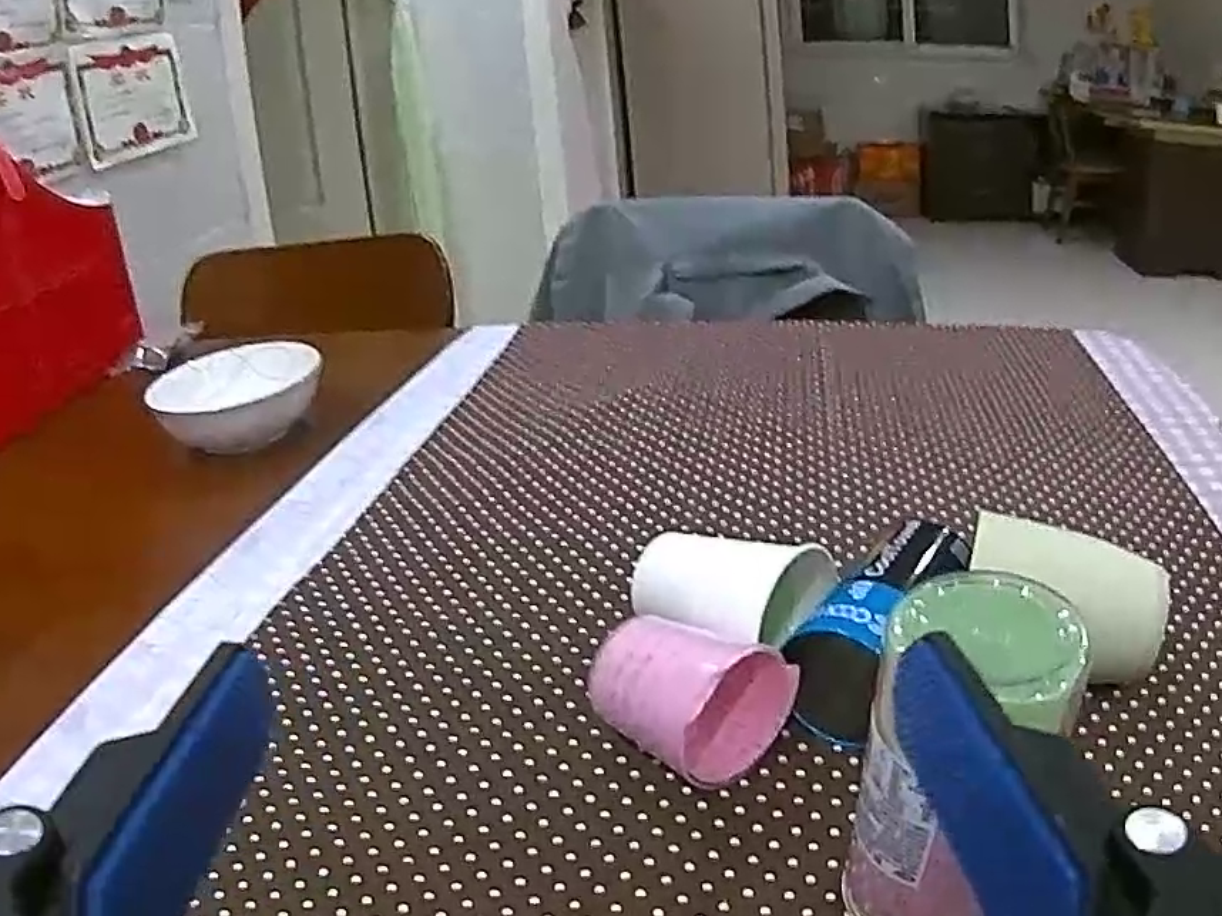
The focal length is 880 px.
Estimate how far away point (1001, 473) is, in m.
0.551
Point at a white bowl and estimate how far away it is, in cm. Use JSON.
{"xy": [232, 415], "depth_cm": 67.4}
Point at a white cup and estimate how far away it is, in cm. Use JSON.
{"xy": [708, 581], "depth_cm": 39.1}
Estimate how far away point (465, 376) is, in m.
0.808
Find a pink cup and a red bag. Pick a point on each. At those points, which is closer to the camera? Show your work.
Pink cup: at (708, 704), depth ≈ 33.1 cm
Red bag: at (19, 312), depth ≈ 79.8 cm
Comparison: 33.1 < 79.8
Closer: pink cup
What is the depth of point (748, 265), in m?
1.085
